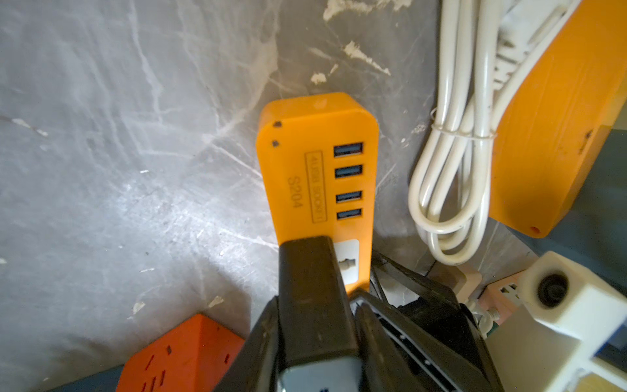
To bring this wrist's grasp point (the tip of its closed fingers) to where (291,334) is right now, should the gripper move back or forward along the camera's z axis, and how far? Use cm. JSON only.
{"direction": "back", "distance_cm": 2.0}

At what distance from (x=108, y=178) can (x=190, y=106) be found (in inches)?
1.87

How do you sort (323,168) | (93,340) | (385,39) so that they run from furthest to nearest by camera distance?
(93,340)
(385,39)
(323,168)

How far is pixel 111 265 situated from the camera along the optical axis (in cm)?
11.5

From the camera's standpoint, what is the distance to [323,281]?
89 mm

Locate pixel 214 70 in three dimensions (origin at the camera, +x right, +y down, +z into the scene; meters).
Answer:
(-0.042, -0.047, 0.091)

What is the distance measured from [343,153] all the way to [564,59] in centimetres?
12.4

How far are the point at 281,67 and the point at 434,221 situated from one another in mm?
127

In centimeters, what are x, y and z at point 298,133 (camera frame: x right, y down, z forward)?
(-0.6, -1.9, 8.0)

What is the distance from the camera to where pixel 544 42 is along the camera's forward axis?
100mm

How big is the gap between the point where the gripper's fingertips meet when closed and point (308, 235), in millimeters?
32

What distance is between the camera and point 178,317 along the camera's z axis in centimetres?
14.6

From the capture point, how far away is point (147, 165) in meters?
0.099

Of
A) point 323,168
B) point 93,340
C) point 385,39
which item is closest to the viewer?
point 323,168

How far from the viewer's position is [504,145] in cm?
15.0

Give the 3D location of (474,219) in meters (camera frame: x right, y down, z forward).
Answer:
(0.106, 0.018, 0.146)

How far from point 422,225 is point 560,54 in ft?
0.349

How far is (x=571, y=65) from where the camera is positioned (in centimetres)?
10.8

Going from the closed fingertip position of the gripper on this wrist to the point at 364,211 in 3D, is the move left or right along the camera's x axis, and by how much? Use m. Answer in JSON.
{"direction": "right", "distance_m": 0.023}

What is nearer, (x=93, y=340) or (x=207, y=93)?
(x=207, y=93)

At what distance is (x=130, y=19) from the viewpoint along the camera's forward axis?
7.7 cm

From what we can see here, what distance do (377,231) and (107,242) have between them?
0.167m

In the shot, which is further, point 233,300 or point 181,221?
point 233,300

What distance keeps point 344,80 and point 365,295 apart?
0.392 feet

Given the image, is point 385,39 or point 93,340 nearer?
point 385,39

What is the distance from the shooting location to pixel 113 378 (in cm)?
14.3

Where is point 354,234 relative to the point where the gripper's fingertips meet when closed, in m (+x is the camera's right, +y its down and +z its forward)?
(0.020, -0.030, 0.016)
